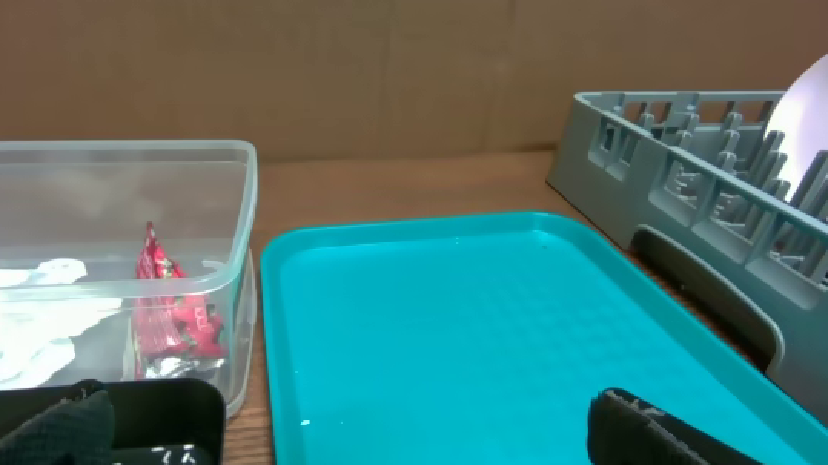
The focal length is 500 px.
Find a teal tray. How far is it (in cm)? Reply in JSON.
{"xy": [455, 324], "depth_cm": 36.2}
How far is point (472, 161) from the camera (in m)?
0.623
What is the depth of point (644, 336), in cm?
35.4
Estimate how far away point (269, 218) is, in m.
0.487
